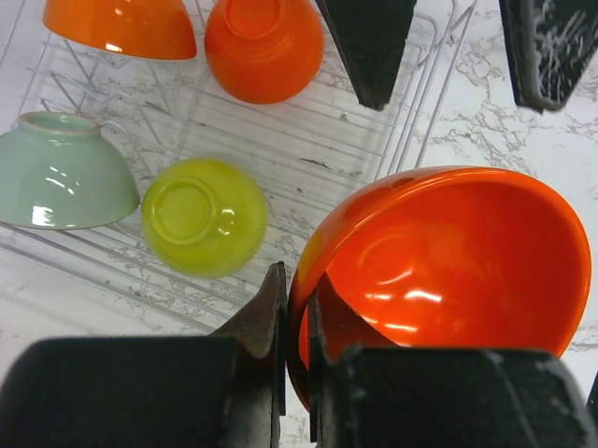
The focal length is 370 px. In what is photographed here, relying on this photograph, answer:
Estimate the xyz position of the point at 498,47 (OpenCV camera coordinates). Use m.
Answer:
(0.189, -0.173, 0.352)

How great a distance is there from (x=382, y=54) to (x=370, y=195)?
0.283 feet

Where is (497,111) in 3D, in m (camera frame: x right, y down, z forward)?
(0.186, -0.110, 0.350)

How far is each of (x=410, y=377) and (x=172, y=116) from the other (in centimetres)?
39.4

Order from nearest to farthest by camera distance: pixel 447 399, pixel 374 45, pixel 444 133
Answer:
pixel 447 399, pixel 374 45, pixel 444 133

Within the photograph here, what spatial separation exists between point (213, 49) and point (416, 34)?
198mm

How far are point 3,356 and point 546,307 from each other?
1.594 ft

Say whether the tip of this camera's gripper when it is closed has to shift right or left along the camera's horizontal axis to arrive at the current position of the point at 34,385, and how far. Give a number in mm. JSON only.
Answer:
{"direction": "left", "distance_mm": 23}

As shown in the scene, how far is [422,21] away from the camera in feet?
1.179

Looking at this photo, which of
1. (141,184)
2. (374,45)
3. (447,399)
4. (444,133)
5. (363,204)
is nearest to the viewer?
(447,399)

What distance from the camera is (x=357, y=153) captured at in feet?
1.176

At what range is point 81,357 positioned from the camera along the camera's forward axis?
3.4 centimetres

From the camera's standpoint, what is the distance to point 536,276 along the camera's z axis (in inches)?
5.86

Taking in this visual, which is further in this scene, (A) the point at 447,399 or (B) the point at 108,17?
(B) the point at 108,17

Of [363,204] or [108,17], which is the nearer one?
[363,204]

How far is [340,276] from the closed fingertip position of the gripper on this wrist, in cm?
2.6

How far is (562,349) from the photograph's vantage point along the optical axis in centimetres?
14.0

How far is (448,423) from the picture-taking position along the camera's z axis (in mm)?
30

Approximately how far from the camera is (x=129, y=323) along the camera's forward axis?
0.370 m

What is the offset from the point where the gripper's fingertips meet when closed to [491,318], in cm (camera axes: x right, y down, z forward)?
(8.7, 2.4, 1.8)

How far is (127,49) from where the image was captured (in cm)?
26.7

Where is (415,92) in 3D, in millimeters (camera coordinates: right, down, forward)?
(109, -130, 357)

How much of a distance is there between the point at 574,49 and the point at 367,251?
10.6cm

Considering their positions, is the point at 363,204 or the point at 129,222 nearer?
the point at 363,204

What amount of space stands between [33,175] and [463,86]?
0.372 m

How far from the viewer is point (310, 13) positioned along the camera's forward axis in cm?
30.9

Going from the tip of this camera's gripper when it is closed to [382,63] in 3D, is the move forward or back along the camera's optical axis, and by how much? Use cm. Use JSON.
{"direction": "forward", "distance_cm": 1.9}
